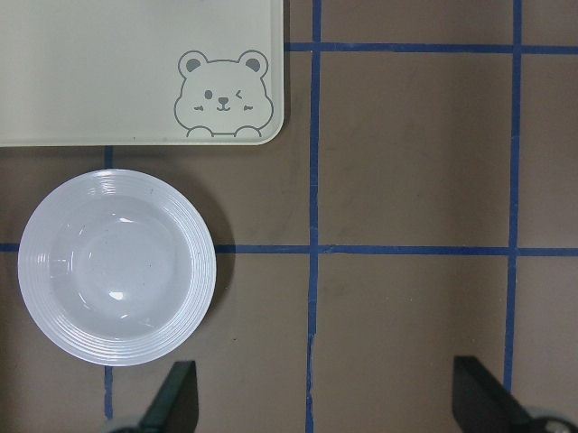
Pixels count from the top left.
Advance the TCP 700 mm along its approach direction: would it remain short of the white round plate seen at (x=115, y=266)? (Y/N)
N
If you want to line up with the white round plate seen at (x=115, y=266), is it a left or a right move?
left
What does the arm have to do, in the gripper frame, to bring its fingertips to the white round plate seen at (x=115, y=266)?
left by 222 mm, then down by 40 mm, then forward by 337 mm
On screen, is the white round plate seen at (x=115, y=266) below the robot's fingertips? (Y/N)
N
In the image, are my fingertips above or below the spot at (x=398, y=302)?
below
